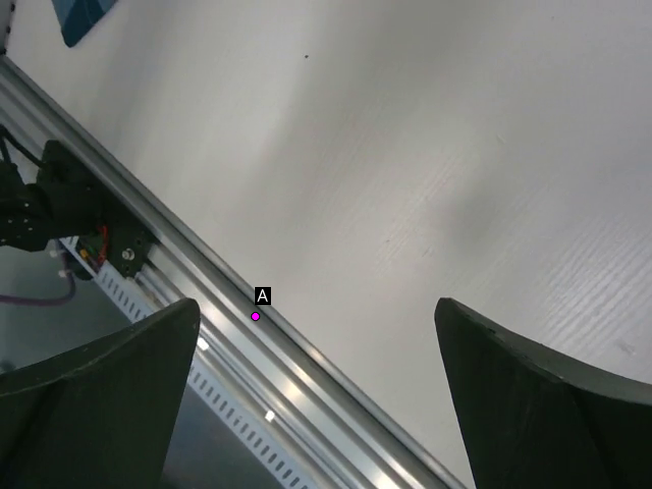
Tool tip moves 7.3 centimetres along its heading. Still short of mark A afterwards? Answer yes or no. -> Yes.
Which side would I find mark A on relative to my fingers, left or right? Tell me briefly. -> From what I can see, left.
